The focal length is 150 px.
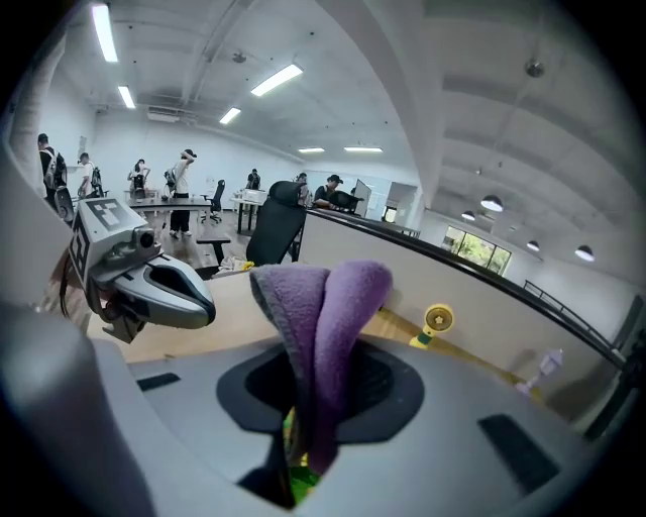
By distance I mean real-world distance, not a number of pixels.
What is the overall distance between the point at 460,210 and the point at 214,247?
6716mm

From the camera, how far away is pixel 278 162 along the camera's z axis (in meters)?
5.170

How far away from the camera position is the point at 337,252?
0.613 m

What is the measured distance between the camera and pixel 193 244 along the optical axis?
83.17 inches

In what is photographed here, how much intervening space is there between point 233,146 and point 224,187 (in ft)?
6.739

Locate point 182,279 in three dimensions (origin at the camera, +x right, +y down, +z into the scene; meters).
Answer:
(-0.158, 0.028, 0.133)

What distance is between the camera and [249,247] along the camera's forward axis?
1063mm

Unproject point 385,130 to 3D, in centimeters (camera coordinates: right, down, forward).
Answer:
(168.7, -337.2, 329.6)

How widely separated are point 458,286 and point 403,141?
4.907m

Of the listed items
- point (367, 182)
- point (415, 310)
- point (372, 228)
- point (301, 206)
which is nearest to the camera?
point (415, 310)

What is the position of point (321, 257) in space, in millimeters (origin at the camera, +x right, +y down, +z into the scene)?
(-7, 16, 669)

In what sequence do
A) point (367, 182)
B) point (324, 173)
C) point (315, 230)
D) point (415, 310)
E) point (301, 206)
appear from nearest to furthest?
1. point (415, 310)
2. point (315, 230)
3. point (301, 206)
4. point (367, 182)
5. point (324, 173)

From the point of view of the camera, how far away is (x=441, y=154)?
9.791 ft

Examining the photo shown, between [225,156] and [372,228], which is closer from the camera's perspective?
[372,228]

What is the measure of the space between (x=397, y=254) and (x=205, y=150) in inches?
231.20

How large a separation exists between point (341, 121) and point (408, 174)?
243.5 cm

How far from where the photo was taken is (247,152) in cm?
442.0

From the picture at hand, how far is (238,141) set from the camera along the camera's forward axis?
4048 mm

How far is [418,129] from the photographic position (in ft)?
4.158

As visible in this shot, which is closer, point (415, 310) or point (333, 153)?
point (415, 310)

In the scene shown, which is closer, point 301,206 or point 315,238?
point 315,238

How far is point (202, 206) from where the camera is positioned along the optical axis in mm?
1623

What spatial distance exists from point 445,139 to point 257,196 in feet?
14.457
